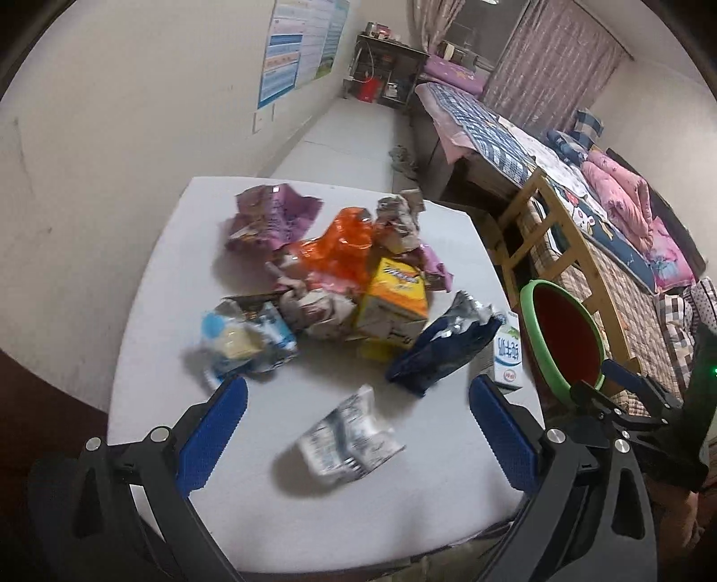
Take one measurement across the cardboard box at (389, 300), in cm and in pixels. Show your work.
True size ≈ 5.8 cm
Opposite edges: (365, 292), (427, 314)
Size in the image = √((427 − 365)² + (314 − 292)²) = 66 px
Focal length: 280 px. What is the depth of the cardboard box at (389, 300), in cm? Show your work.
Distance from the camera = focal length × true size ÷ size in the image = 280 × 5.8 ÷ 66 = 24.6 cm
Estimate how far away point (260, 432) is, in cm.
22.5
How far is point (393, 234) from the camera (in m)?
0.325
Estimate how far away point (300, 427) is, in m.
0.238
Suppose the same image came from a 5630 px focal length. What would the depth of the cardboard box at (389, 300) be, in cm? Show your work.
Distance from the camera = focal length × true size ÷ size in the image = 5630 × 5.8 ÷ 66 = 494.8 cm
